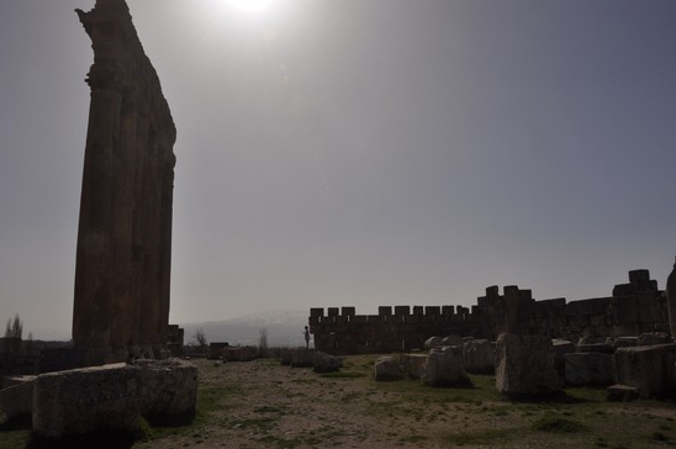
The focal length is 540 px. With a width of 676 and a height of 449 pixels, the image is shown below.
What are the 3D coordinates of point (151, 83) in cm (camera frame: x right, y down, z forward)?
(-695, -525, 2025)

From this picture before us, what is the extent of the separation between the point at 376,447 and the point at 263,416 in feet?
10.7

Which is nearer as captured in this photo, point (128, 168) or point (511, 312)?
point (128, 168)

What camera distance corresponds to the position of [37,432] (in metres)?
7.43

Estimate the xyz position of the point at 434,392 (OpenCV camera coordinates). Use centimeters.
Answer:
(218, 380, 1221)

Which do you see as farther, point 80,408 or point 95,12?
point 95,12

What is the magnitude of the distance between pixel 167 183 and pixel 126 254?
8801 mm

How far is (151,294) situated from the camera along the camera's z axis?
813 inches

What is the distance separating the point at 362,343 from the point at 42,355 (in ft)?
74.4

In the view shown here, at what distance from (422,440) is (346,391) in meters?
5.85

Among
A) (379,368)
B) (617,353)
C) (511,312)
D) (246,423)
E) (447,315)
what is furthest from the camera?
(447,315)

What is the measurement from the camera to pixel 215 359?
91.5 ft

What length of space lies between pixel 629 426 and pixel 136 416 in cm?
713

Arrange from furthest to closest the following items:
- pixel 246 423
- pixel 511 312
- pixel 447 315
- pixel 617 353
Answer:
pixel 447 315 > pixel 511 312 > pixel 617 353 > pixel 246 423

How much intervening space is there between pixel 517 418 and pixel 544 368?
3.02 metres

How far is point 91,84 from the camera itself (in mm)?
15633

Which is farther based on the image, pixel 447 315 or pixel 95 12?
pixel 447 315

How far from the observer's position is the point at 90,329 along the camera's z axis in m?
14.4

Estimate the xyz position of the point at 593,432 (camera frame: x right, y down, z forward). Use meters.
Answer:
(3.53, 2.87, 7.46)

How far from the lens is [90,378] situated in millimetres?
7675

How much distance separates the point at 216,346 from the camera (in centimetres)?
3093

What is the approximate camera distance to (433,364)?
44.4 feet

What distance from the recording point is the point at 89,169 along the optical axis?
15.0 m
